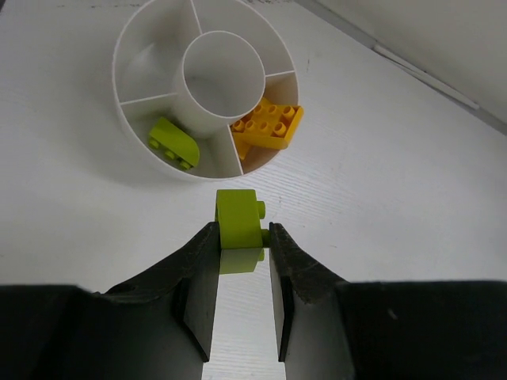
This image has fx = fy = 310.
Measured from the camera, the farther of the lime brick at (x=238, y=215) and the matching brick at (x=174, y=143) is the matching brick.
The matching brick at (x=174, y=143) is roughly three centimetres across.
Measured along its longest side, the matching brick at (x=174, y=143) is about five centimetres.
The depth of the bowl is twenty-nine centimetres.
